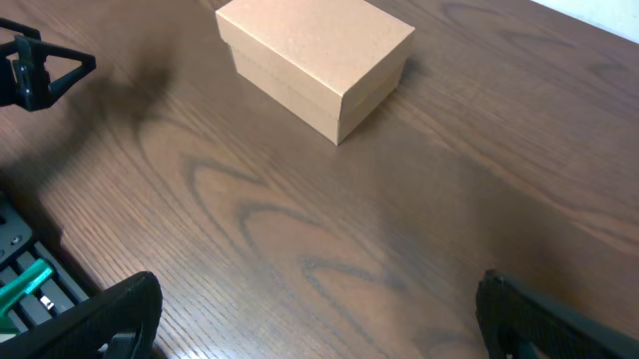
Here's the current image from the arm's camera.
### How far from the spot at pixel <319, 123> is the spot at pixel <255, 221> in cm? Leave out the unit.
14.3

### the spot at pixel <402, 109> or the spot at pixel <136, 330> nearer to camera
spot at pixel <136, 330>

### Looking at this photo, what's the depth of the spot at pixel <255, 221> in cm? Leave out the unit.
37.4

